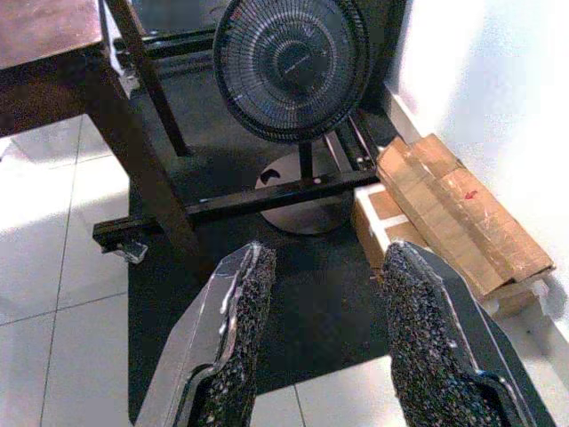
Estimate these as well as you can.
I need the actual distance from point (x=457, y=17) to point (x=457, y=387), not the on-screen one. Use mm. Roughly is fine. 921 mm
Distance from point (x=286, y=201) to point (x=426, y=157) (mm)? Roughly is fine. 342 mm
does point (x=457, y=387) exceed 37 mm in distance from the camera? yes
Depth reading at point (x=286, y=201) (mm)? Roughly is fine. 913 mm
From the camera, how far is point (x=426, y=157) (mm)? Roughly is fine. 815 mm
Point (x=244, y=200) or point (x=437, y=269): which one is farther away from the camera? point (x=244, y=200)
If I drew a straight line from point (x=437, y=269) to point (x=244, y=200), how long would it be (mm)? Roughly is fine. 821 mm
